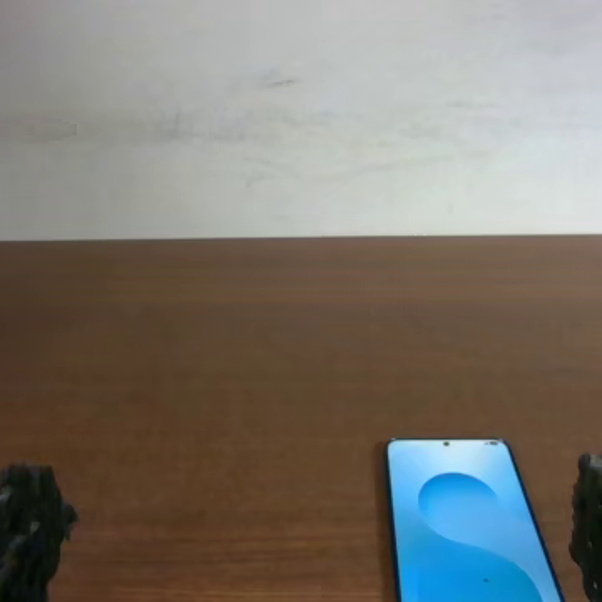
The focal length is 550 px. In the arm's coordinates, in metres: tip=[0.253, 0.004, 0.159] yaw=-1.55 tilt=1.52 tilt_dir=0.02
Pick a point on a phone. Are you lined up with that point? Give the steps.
Phone: pixel (472, 554)
Going straight down, the gripper lands: below the picture
Gap right in the picture ~ 0.072 m
Gap up in the picture ~ 0.105 m
Picture right, in the arm's axes = (cos(yaw), sin(yaw)) = (cos(-1.55), sin(-1.55)) = (0.021, -1.000)
Picture up, in the arm's axes = (-sin(yaw), cos(yaw)) = (1.000, 0.021)
Move = gap right * picture right + gap up * picture up = 0.072 * (0.021, -1.000) + 0.105 * (1.000, 0.021) = (0.107, -0.070) m
Goal = tip + move = (0.253, 0.004) + (0.107, -0.070) = (0.360, -0.066) m
Length of the move = sqrt(0.107**2 + (-0.070)**2) = 0.128 m
Lined up (within 0.02 m)? 0.128 >= 0.02, so no
